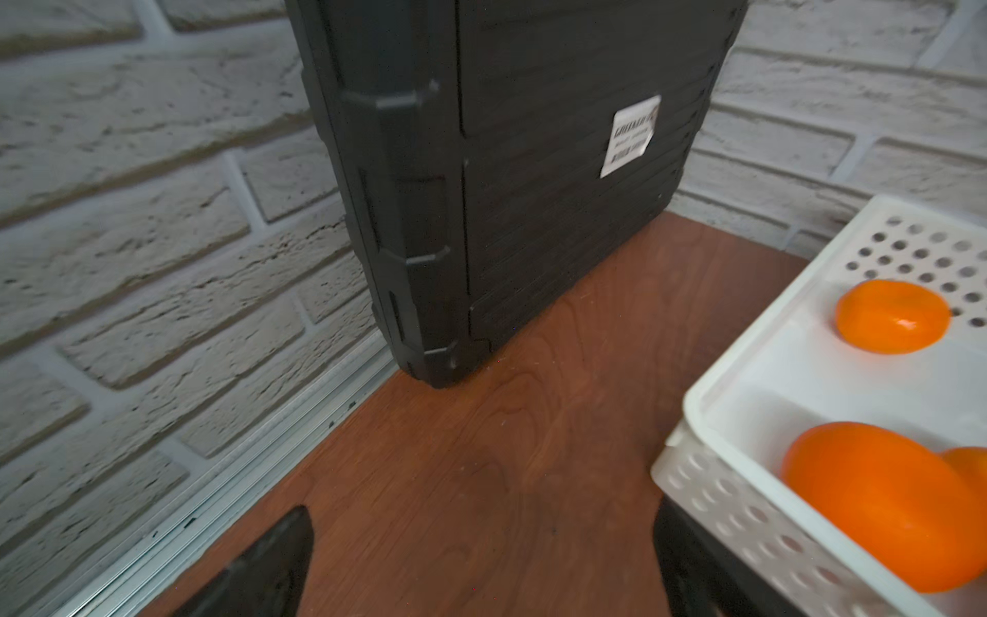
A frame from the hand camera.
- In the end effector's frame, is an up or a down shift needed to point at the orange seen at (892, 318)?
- down
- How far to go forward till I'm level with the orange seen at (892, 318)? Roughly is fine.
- 18 centimeters
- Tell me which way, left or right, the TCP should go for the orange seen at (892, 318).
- right
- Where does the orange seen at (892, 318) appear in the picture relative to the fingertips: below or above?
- above
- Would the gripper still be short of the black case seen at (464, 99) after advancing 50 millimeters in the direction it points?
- yes
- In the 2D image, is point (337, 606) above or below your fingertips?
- below
